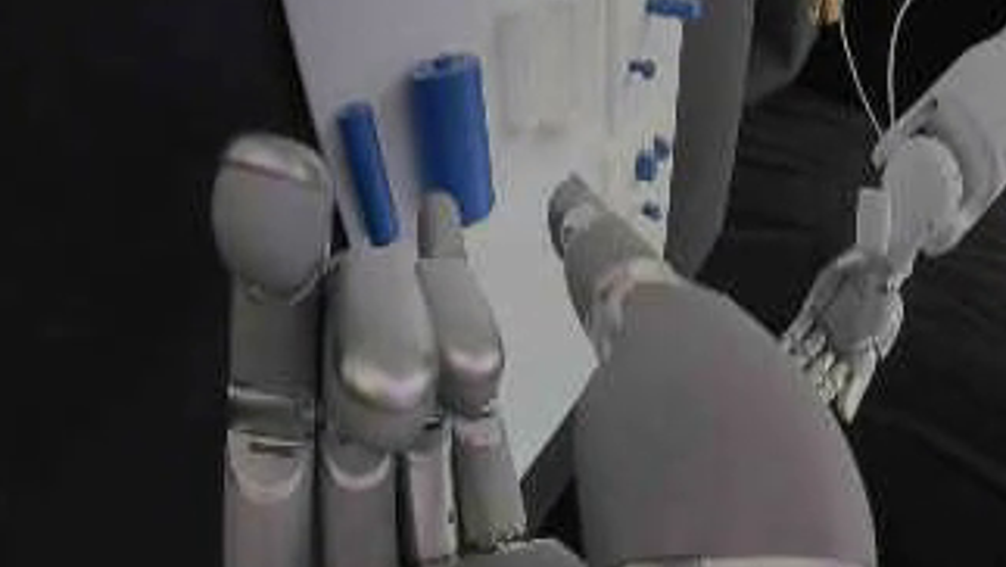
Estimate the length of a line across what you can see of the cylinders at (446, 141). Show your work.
Real size ≈ 3.3 cm
Endpoints: (415, 145), (487, 136)
Size in the image = √((487 − 415)² + (145 − 136)²) = 73 px
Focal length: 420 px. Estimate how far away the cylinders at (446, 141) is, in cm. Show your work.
Distance from the camera = focal length × real size ÷ size in the image = 420 × 3.3 ÷ 73 = 19.0 cm
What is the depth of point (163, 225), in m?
0.117
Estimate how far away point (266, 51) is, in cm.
12.8
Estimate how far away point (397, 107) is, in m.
0.177
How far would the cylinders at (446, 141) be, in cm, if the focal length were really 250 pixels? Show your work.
Distance from the camera = focal length × real size ÷ size in the image = 250 × 3.3 ÷ 73 = 11.3 cm
